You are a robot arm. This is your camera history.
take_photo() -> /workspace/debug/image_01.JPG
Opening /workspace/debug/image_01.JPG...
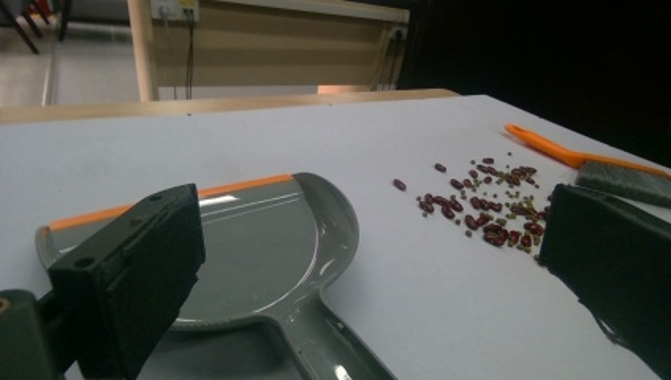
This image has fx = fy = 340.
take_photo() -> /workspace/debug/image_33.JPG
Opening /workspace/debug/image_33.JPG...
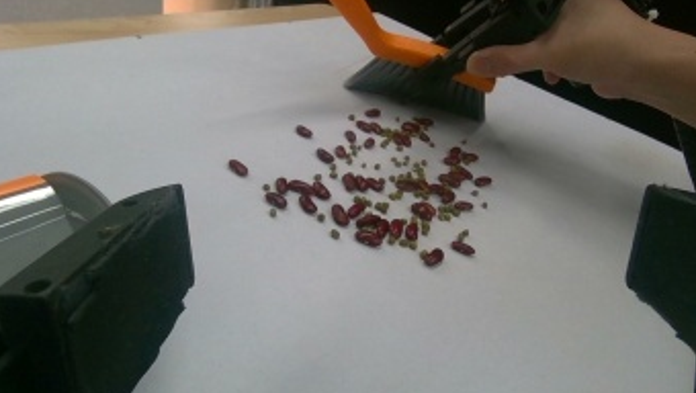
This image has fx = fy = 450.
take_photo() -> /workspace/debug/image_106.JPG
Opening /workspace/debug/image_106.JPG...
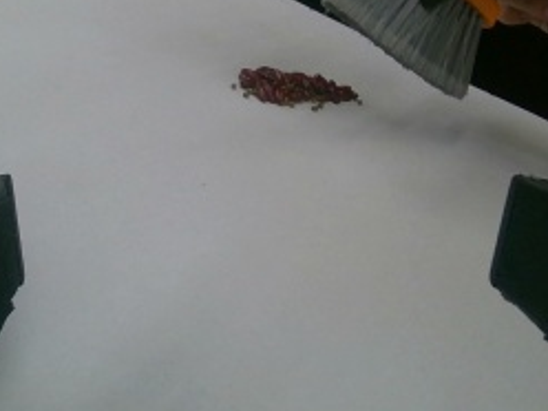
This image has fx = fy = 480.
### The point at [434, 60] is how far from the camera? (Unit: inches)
About 14.7 in

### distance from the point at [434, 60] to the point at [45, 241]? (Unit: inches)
About 12.0 in

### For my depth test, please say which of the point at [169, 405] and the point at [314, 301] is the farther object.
The point at [314, 301]

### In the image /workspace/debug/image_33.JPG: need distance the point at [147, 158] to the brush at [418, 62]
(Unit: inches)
About 9.3 in

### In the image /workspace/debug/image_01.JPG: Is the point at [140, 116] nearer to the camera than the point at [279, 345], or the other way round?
The point at [279, 345]

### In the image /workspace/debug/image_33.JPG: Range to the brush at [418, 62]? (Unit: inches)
About 15.3 in

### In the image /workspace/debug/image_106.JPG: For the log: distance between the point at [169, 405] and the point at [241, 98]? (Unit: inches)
About 10.2 in

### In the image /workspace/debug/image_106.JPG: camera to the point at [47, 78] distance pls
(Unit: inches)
About 12.0 in

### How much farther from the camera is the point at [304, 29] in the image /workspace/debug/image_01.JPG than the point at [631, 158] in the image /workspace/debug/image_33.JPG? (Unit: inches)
42.6 in

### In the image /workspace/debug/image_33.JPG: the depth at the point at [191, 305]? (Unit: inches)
About 8.0 in

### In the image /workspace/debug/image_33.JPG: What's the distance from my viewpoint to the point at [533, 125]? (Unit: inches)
About 18.8 in

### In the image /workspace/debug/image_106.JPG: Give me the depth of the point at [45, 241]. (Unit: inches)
About 8.0 in

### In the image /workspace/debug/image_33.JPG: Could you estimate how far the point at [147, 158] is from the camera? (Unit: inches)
About 11.0 in

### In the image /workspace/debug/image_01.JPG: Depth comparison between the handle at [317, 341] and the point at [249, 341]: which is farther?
The point at [249, 341]

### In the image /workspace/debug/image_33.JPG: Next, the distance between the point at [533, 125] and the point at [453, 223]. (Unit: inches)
About 9.5 in

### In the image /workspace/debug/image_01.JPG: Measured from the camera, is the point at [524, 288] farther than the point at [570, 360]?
Yep

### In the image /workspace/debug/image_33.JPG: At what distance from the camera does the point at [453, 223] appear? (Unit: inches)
About 11.8 in

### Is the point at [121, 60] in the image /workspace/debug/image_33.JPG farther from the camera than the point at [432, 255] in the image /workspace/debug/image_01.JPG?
Yep

